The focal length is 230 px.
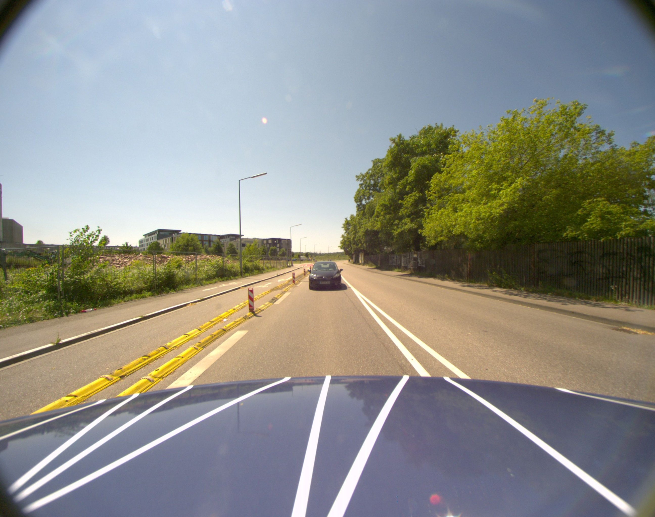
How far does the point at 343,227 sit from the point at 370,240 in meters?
31.8

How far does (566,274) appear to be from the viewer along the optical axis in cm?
871

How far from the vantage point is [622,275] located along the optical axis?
7.18 metres

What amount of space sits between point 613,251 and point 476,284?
5.72 metres

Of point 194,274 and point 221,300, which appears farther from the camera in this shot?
point 194,274

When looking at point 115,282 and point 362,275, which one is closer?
point 115,282

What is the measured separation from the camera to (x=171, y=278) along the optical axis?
11.6m

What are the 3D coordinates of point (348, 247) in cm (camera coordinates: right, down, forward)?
(523, -376, 6122)

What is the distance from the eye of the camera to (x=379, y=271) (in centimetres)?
2648

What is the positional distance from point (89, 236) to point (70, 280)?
166cm

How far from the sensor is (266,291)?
12616 millimetres

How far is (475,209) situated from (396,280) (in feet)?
27.2

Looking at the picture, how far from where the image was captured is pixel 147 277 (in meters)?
10.3

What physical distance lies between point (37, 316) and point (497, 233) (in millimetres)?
15370

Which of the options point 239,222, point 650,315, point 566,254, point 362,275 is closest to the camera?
point 650,315

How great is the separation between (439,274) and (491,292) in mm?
6593

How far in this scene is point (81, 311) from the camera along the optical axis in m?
7.04

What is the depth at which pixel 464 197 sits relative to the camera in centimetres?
1178

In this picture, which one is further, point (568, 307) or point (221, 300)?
point (221, 300)

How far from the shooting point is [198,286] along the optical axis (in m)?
13.3

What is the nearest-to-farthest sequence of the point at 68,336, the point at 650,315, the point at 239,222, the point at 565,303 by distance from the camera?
the point at 68,336 → the point at 650,315 → the point at 565,303 → the point at 239,222

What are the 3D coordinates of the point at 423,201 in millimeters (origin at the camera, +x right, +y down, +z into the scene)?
(7648, -4801, 18542)

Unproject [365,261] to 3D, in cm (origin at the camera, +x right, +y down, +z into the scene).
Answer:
(768, 12, 4798)
